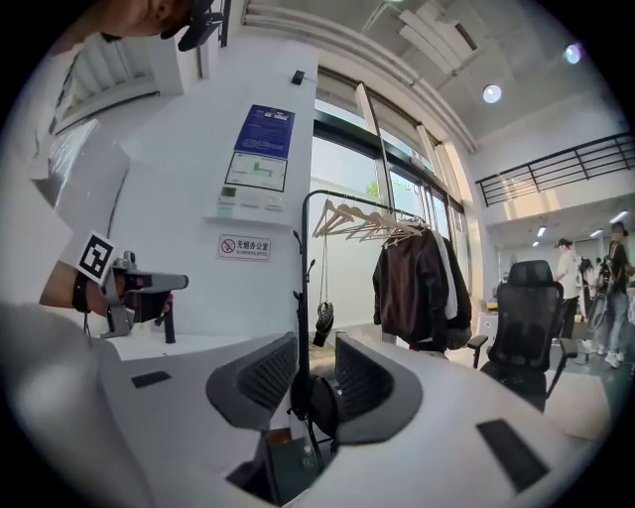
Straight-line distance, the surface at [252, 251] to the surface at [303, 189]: 0.425 metres.
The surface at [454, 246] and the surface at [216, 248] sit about 3.217 metres from each other.
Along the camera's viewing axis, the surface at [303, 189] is 0.771 metres out.
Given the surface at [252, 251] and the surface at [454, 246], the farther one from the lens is the surface at [454, 246].
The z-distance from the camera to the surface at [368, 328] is 1.251 metres.
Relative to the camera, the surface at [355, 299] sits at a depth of 1.180 metres.
